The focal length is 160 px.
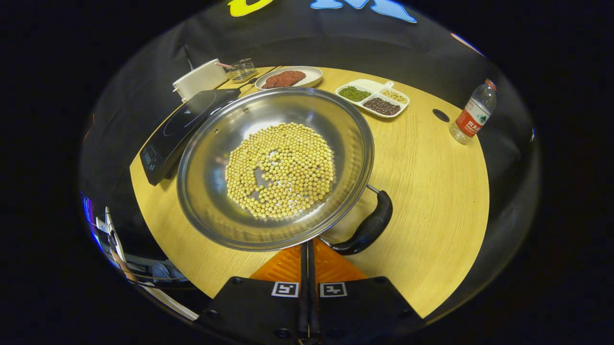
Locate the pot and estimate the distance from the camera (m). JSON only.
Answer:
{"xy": [211, 191], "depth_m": 0.193}

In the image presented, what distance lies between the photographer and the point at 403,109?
0.26 metres

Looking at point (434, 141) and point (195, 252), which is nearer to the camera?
point (195, 252)

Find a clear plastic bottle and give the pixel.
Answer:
[472, 112]

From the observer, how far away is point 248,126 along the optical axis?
245 mm

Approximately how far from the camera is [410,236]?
16.0 cm

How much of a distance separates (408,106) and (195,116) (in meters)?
0.53

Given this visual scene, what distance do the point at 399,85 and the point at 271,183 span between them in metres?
0.50

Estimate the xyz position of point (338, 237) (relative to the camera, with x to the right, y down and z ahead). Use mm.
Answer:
(38, 88, 176)

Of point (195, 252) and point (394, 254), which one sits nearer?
point (394, 254)

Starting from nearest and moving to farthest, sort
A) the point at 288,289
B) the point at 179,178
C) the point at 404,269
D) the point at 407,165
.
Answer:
the point at 288,289, the point at 404,269, the point at 179,178, the point at 407,165

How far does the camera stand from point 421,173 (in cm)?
20.1

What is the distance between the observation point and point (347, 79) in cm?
37.4

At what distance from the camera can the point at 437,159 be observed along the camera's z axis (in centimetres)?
20.8

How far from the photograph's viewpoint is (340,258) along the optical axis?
10.1 centimetres

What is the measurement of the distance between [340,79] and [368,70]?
0.459ft

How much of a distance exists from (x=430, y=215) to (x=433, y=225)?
20mm

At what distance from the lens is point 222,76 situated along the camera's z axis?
1.533ft

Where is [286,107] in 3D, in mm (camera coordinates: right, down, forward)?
(-37, -132, 235)

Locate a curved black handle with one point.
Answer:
(367,227)
